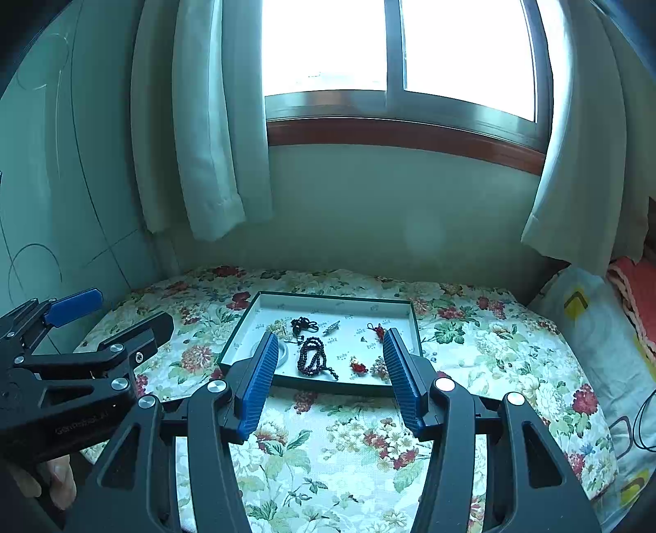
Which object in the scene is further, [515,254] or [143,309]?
[515,254]

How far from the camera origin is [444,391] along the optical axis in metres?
0.073

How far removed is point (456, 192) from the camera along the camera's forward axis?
1.952 ft

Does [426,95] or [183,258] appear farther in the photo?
[183,258]

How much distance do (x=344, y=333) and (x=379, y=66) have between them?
0.763 m

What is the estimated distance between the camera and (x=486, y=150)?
515 mm

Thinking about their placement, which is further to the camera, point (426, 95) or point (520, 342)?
point (426, 95)

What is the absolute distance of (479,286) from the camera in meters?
0.636

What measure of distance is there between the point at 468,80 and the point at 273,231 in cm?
78.5

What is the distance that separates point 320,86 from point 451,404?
0.846 metres

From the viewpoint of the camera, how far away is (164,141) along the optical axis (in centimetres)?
52.3

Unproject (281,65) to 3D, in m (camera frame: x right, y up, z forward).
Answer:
(-0.163, 0.683, 0.598)

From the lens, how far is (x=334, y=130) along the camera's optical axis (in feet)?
1.844

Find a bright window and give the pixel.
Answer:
(394, 45)

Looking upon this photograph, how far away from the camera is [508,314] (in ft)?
1.686

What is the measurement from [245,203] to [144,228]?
474 millimetres

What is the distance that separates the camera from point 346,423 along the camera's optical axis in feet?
1.027

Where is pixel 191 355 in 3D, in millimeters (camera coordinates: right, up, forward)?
(-268, -156, 412)
